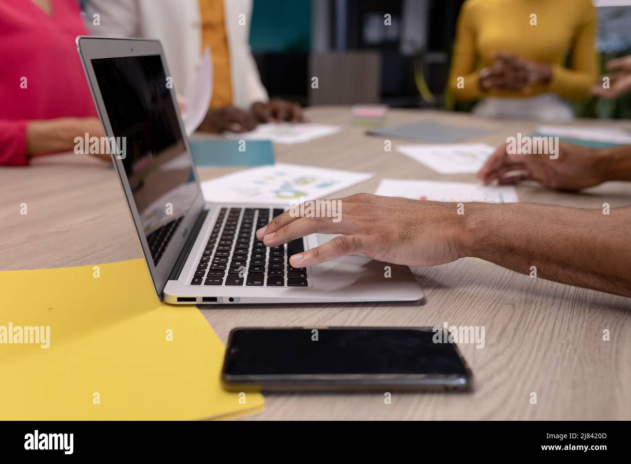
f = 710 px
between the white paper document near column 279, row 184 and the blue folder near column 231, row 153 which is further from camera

the blue folder

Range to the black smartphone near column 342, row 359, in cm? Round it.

47 cm

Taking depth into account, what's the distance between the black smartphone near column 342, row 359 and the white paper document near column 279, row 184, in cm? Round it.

41 cm

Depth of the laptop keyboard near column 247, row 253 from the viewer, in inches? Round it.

24 in

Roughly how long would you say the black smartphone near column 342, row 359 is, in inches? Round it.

6 in

